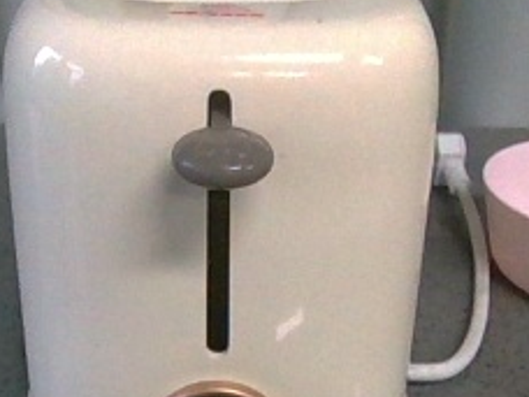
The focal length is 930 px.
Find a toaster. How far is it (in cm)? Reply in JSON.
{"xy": [219, 145], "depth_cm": 22.1}
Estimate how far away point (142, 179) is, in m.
0.243
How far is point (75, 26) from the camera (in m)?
0.242
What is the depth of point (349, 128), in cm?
24.0
